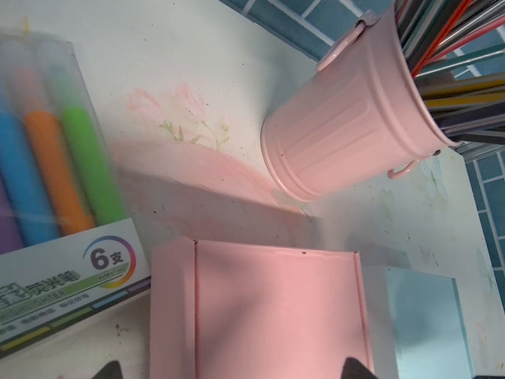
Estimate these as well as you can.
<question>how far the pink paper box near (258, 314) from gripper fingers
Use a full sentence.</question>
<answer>The gap between the jaw tips and the pink paper box is about 3.6 cm.</answer>
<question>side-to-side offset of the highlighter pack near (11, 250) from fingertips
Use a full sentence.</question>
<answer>Lining my fingers up with the highlighter pack takes a sideways move of 9.6 cm left.</answer>
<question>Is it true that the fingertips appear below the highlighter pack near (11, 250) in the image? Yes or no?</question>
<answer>Yes.</answer>
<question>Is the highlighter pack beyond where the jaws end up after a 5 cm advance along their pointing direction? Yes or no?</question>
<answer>No</answer>
